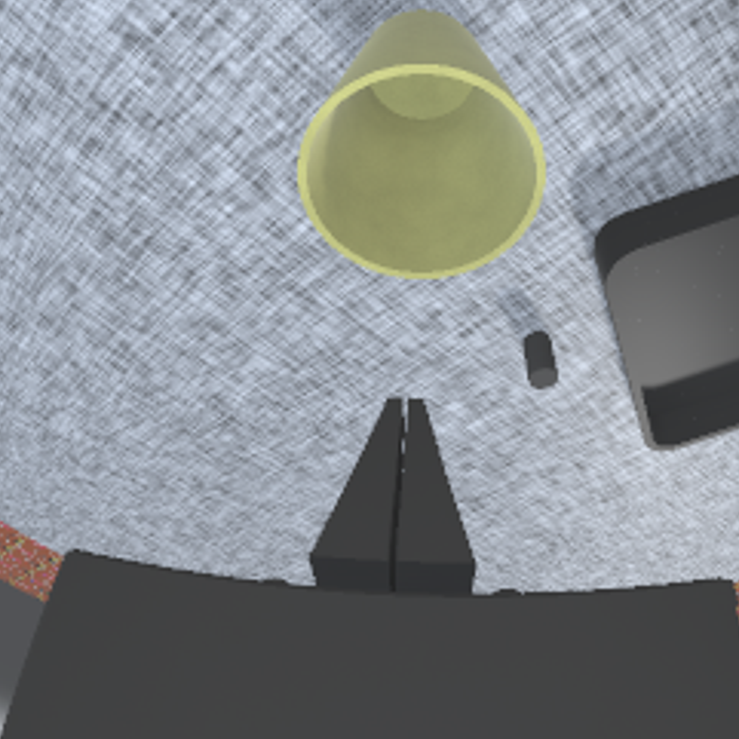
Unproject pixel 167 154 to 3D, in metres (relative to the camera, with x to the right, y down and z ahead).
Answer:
(-0.107, -0.107, 0.306)

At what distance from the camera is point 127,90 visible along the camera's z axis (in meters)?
0.280

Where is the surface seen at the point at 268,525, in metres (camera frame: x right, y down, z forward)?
(-0.094, 0.148, 0.583)

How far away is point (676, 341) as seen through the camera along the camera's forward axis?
37.7 centimetres

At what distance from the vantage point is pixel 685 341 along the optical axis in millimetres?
377

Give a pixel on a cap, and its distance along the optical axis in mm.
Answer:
[541,360], 363 mm

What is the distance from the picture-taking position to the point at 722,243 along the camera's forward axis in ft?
1.045

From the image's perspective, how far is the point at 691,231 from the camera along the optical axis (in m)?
0.280

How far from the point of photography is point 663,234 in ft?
0.945

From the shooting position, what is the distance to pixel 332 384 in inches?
16.80

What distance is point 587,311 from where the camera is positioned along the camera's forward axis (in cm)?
36.5

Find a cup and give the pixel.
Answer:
[421, 154]
